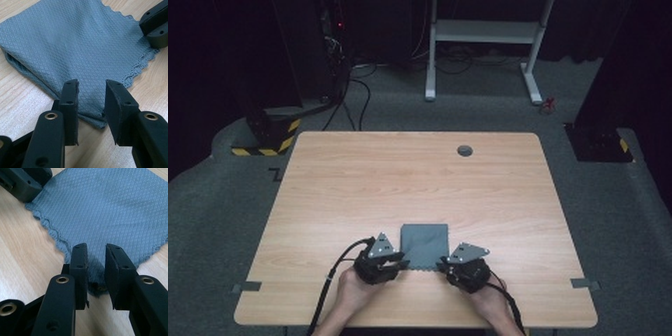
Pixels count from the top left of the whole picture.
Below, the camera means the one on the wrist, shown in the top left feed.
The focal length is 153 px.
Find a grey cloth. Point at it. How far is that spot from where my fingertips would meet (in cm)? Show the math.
Where the fingertips would meet: pixel (90, 94), depth ≈ 11.4 cm
Grey cloth: pixel (75, 42), depth ≈ 14.1 cm
Forward = object depth − fingertip depth = 14.1 − 11.4 = 2.7 cm
Right of the fingertips ≈ -1.1 cm
Down from the fingertips ≈ -4.6 cm
Distance = √(forward² + right² + down²) = √(2.7² + (-1.1)² + (-4.6)²) = 5.4 cm
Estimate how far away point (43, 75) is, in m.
0.110
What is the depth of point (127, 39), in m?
0.151
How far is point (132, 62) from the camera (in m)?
0.136
